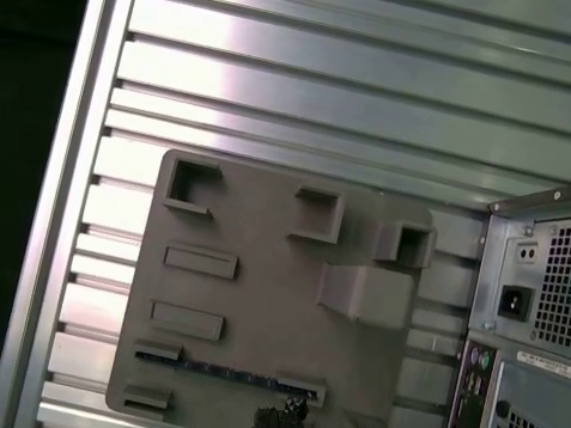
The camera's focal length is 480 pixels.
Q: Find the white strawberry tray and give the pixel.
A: I can't answer that: there isn't a white strawberry tray in the photo.
